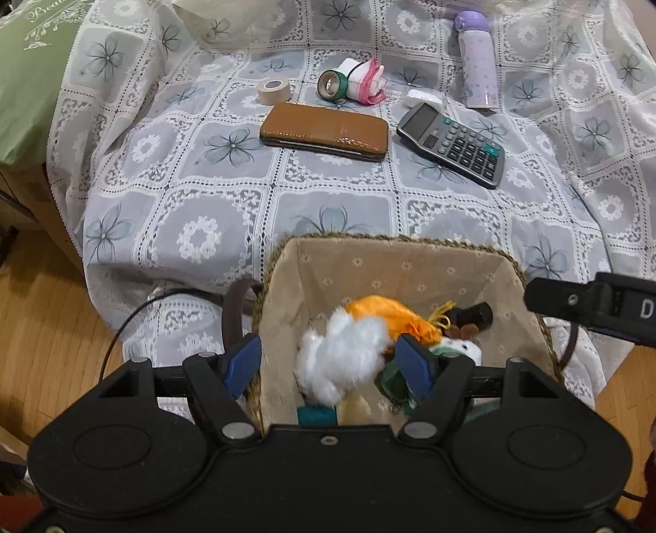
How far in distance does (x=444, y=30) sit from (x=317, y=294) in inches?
20.58

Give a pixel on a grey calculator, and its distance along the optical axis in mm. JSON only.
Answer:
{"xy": [452, 144], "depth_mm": 358}

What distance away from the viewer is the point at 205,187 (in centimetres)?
29.8

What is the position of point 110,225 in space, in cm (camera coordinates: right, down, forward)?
(-24.1, -4.5, 27.7)

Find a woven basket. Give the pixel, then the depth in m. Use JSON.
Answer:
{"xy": [369, 238], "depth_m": 0.273}

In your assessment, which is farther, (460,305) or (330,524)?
(460,305)

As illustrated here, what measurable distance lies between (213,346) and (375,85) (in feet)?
1.358

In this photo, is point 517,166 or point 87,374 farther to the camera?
point 87,374

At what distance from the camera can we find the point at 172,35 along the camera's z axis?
1.284 ft

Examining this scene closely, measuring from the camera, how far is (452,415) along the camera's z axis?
2.51 inches

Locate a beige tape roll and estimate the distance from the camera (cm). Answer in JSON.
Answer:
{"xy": [274, 90], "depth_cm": 38.6}

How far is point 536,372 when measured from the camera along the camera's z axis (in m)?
0.076

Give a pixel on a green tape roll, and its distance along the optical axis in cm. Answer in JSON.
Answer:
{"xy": [332, 84], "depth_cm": 40.4}

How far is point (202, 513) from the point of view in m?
0.036

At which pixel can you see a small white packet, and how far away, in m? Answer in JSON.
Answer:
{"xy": [423, 99], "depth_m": 0.407}

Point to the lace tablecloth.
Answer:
(228, 196)

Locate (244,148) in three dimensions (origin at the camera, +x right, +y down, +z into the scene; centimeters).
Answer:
(-9.9, -13.9, 33.6)

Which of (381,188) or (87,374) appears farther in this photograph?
(87,374)

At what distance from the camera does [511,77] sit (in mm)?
425

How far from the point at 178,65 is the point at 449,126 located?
489mm

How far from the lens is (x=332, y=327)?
22.5cm

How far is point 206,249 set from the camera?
0.267 metres

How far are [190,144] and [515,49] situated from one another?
57.3cm
